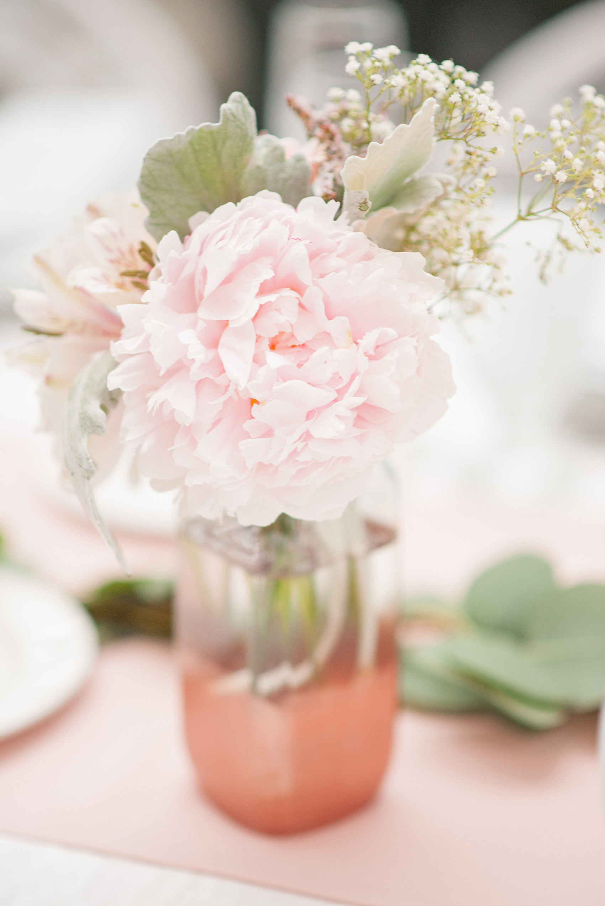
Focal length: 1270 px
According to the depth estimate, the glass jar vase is 50.5 centimeters from the camera.
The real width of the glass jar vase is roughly 8.8 centimeters.
